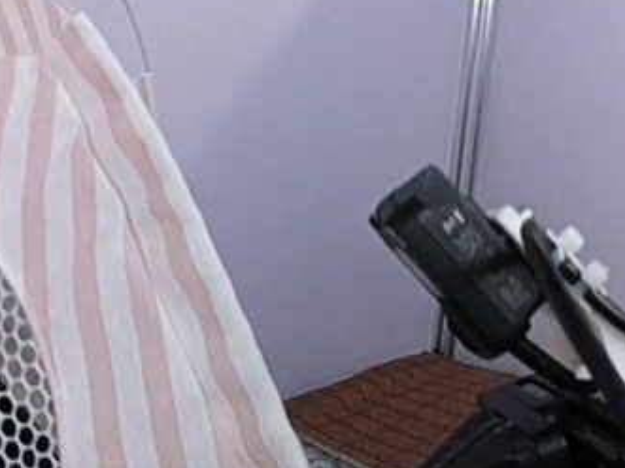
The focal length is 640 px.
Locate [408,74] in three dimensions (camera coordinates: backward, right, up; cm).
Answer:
(-84.5, 12.6, 21.6)

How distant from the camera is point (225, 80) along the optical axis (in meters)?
0.692

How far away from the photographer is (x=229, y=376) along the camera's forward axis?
0.620 ft

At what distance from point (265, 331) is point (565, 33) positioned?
21.91 inches

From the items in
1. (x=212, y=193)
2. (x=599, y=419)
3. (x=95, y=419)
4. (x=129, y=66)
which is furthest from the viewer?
(x=212, y=193)

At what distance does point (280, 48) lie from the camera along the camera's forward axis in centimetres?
72.0

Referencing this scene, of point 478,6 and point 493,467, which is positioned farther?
point 478,6

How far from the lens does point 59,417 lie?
0.586 ft

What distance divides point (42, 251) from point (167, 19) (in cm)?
50.4

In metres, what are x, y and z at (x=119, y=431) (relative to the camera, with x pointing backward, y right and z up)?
(-0.179, -0.058, -0.057)

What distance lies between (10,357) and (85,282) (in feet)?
0.109

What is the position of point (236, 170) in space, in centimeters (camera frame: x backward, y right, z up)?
(-72.9, -8.6, 7.2)

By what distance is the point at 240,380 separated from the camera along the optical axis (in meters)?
0.188

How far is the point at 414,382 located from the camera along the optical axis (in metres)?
0.851

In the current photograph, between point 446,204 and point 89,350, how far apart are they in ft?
0.370

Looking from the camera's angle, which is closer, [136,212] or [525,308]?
[525,308]

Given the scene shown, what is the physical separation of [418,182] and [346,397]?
68.1 centimetres

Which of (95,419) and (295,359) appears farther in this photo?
(295,359)

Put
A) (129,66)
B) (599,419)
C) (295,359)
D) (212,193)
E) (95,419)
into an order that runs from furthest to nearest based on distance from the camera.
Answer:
(295,359) > (212,193) > (129,66) > (95,419) > (599,419)

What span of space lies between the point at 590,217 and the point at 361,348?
371 mm

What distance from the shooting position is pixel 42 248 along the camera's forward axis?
18.9 centimetres

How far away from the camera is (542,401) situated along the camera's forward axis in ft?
0.597

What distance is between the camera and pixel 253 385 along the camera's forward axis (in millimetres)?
188
